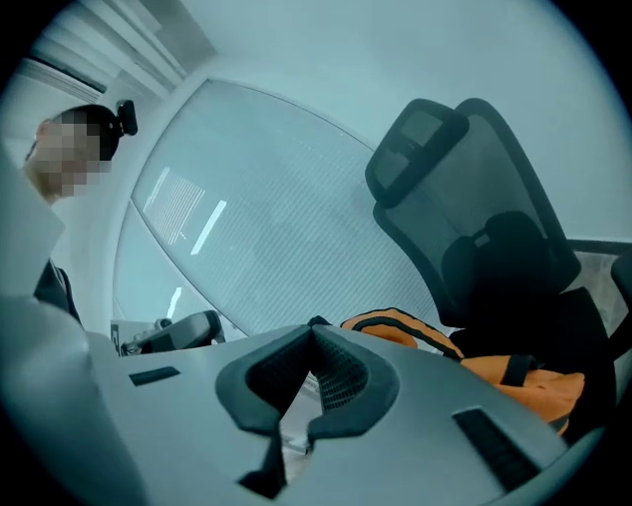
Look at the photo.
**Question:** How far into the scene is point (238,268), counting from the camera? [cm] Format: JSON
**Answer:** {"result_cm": 66.6}

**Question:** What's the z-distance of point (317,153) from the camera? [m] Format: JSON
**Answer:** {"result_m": 0.613}

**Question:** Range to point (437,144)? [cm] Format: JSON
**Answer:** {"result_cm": 29.4}

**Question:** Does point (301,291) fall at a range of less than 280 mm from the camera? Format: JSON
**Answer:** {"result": false}

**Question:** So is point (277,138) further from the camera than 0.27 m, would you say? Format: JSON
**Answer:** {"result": true}

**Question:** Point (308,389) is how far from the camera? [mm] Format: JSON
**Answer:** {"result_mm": 650}

